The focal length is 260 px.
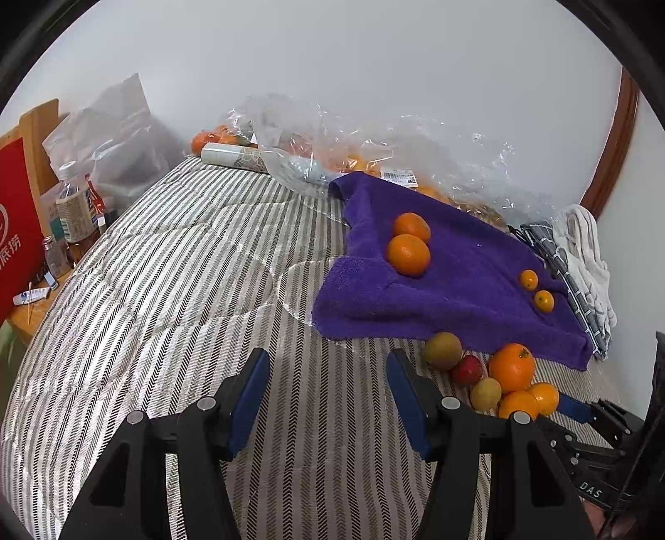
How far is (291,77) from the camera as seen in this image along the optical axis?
320 millimetres

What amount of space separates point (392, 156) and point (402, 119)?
0.305ft

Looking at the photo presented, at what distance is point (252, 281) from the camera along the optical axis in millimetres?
178

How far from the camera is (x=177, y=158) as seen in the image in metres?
0.403

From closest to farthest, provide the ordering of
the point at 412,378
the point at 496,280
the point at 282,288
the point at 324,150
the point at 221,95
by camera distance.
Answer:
the point at 412,378, the point at 282,288, the point at 496,280, the point at 324,150, the point at 221,95

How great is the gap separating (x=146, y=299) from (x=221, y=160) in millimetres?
233

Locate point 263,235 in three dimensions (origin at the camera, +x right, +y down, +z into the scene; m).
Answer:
(-0.058, -0.047, 0.218)

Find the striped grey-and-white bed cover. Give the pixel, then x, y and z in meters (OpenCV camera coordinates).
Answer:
[166,270], at (-0.119, -0.013, 0.161)

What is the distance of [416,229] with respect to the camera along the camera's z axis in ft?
0.789

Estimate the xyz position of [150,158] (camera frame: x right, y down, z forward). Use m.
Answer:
(-0.304, -0.220, 0.314)

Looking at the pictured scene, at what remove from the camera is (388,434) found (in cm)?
12.4

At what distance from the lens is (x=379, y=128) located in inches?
14.27

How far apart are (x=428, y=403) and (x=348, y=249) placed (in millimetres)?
140

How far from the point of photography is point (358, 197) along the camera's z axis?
0.245 meters

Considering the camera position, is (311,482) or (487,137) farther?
(487,137)

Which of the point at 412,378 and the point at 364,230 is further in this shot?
the point at 364,230

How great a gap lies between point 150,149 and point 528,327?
1.852ft

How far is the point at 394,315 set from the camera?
0.514 feet
